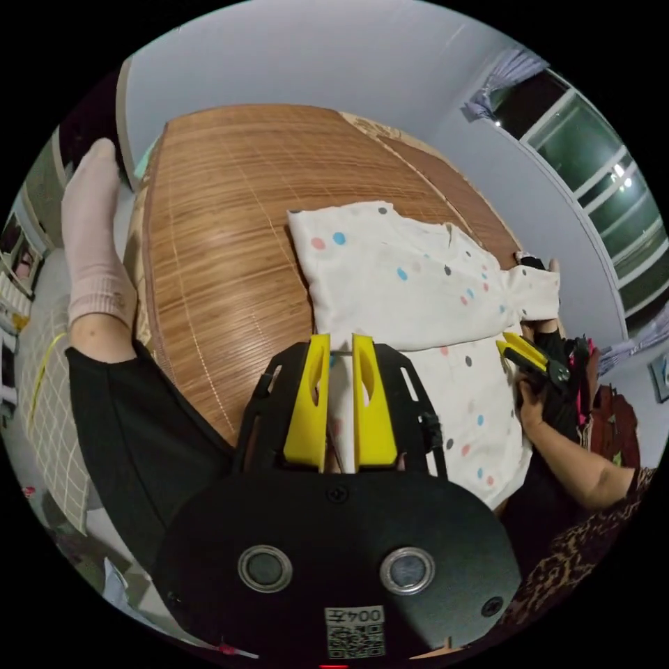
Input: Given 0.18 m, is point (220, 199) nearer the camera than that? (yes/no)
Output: no
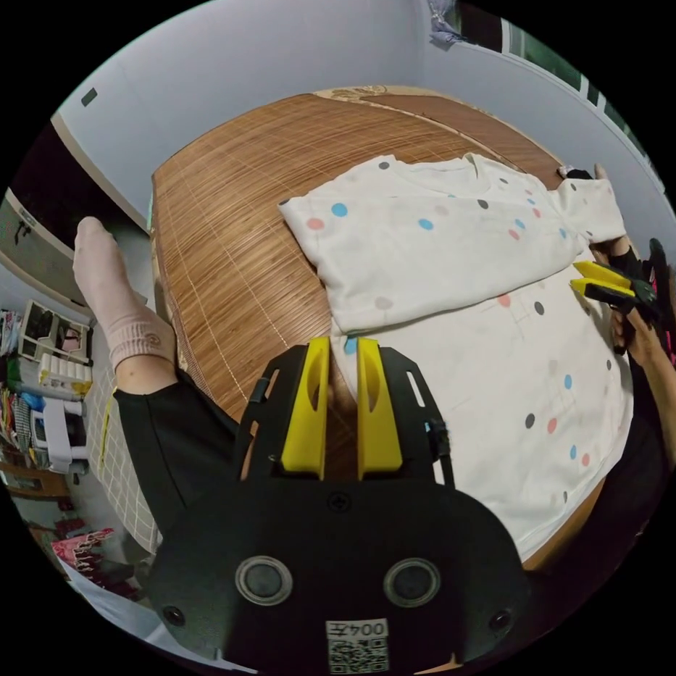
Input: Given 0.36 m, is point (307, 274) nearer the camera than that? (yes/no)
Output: yes
